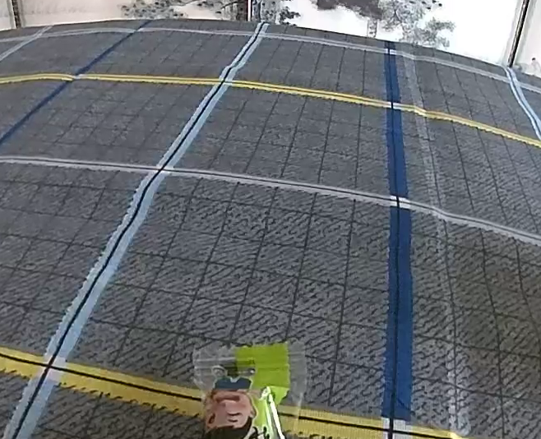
* **estimated depth of the surface at (344, 353) (centimeters):** 15.0
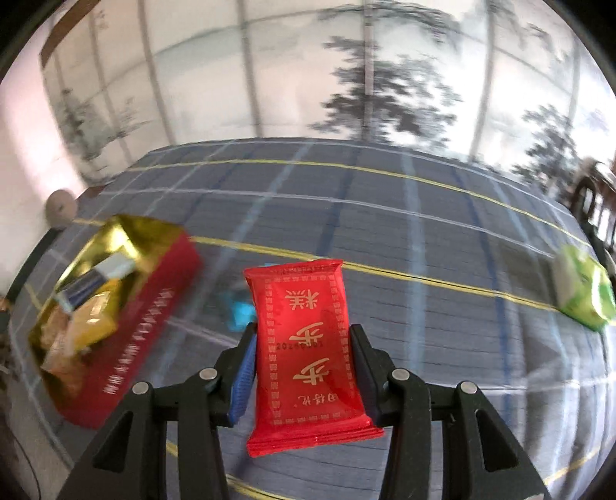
* **estimated depth of the surface at (325, 79) (centimeters):** 68.6
